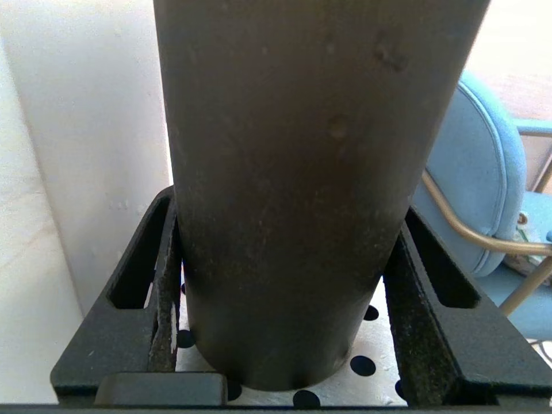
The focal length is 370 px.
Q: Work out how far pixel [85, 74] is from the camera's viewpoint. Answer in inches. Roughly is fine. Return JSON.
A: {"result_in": 4}
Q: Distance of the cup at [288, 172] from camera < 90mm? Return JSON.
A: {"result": true}
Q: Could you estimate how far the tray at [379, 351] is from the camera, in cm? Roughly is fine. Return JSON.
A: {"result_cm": 11}
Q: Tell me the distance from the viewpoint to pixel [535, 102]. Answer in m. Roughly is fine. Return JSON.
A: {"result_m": 1.07}
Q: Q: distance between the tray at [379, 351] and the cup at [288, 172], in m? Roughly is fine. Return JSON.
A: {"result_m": 0.08}
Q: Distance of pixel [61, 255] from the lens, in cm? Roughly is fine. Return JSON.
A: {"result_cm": 11}
